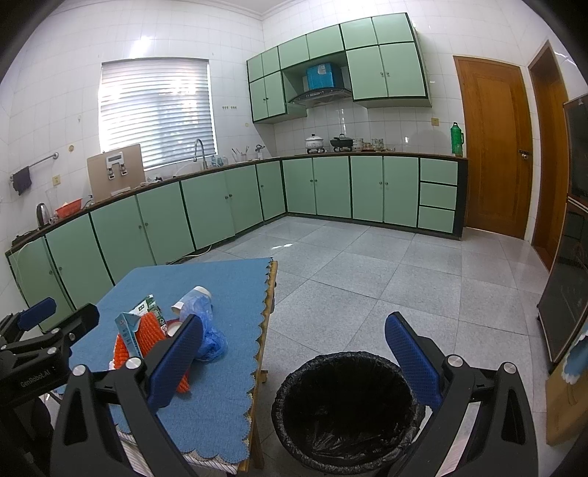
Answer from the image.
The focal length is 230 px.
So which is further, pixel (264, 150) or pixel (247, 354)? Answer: pixel (264, 150)
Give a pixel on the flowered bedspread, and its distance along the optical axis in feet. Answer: Can't see any flowered bedspread
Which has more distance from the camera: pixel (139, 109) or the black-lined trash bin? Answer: pixel (139, 109)
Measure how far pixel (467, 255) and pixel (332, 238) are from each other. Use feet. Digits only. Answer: 4.1
